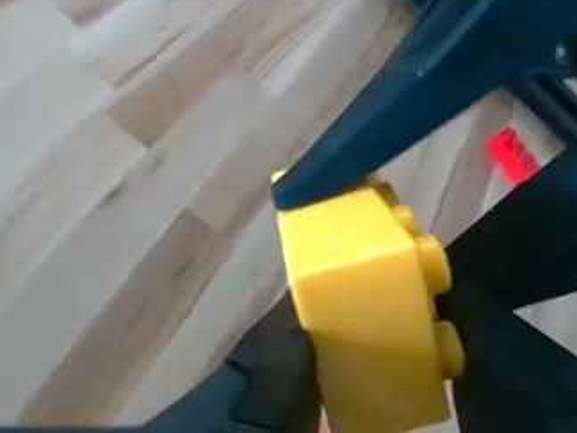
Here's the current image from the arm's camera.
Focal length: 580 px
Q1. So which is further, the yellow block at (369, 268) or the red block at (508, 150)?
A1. The red block.

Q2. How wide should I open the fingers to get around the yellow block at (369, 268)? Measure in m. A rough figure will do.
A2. About 0.02 meters.

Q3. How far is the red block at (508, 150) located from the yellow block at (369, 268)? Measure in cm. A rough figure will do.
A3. About 56 centimeters.

